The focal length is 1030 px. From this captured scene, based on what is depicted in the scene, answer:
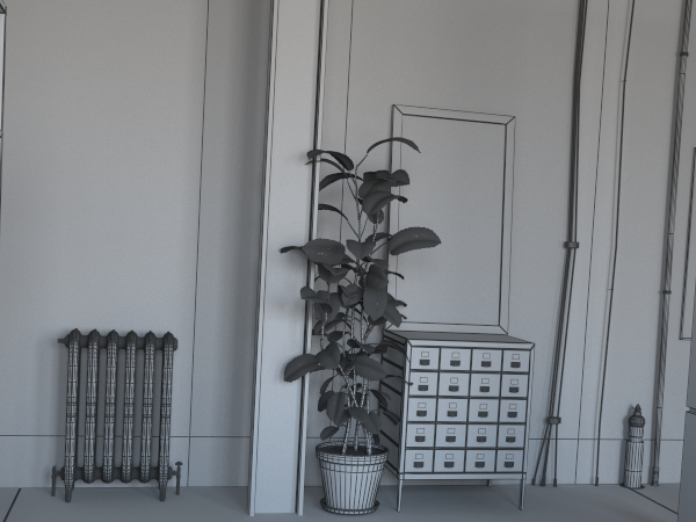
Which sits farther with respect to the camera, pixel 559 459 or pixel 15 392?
pixel 559 459

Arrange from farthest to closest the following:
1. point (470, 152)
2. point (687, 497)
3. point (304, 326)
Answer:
point (470, 152) → point (304, 326) → point (687, 497)

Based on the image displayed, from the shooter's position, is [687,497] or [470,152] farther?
[470,152]

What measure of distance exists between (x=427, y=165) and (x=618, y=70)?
1.50 meters

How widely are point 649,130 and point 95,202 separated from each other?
11.9ft

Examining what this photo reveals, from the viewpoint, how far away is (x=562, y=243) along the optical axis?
22.4 ft

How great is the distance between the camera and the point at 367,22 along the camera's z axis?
653 cm

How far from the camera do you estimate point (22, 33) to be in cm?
616

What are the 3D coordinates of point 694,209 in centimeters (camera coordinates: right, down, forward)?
(240, -36, 699)

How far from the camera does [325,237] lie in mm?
6517

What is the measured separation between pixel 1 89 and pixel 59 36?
278 centimetres

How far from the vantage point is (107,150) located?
20.5 feet

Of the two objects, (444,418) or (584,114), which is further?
(584,114)

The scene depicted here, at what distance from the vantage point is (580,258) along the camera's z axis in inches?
269

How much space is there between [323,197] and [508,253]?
1.25m

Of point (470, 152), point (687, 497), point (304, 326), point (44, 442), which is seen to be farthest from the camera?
point (470, 152)

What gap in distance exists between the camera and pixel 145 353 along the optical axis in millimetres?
6008

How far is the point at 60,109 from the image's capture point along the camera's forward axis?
20.4 ft

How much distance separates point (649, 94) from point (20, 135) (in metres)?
4.01

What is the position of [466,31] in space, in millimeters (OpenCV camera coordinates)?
(766, -1467, 6652)

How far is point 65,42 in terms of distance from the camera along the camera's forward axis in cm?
620

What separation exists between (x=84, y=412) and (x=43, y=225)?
1.13 m

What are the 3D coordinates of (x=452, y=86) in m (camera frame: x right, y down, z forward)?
(0.68, -1.12, 6.65)
